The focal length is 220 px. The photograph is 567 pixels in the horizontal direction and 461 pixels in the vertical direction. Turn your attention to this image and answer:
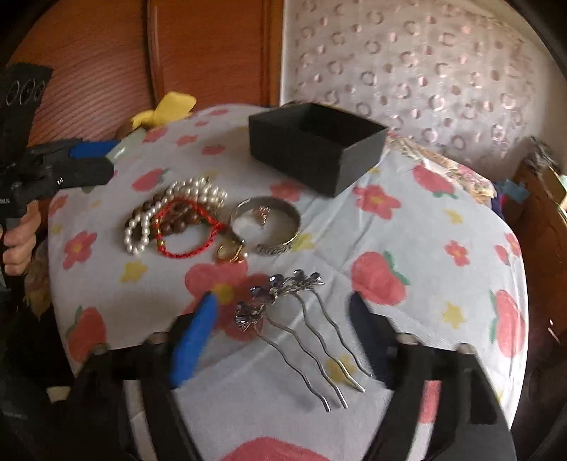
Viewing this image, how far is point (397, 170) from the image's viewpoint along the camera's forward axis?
270 millimetres

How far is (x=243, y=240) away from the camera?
6.50 inches

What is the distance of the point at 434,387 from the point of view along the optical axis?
0.313 feet

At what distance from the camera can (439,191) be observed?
0.804ft

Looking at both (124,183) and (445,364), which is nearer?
(445,364)

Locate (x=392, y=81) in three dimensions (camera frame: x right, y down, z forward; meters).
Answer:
(0.942, -1.351, 1.329)

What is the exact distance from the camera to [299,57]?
1.599 metres

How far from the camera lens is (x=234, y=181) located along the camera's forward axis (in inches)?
9.01

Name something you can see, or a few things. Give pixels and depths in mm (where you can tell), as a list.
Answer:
- metal cuff (277, 248): 163 mm
- bed (330, 245): 175 mm
- open black box (301, 153): 201 mm
- bangle (119, 151)
- small gold ring (227, 253)
- silver hairpin (255, 309): 112 mm

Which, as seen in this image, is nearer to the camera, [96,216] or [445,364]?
[445,364]

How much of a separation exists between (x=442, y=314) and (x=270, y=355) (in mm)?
136

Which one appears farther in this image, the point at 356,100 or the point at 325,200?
the point at 356,100

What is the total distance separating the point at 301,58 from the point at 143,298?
2.365m

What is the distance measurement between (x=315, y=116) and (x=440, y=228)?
235 mm

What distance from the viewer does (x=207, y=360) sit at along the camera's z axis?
11.3 centimetres

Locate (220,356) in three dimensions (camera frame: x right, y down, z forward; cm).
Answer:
(-3.7, 7.1, 11.5)

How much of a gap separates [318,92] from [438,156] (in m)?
1.403

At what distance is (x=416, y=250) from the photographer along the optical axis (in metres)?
0.175
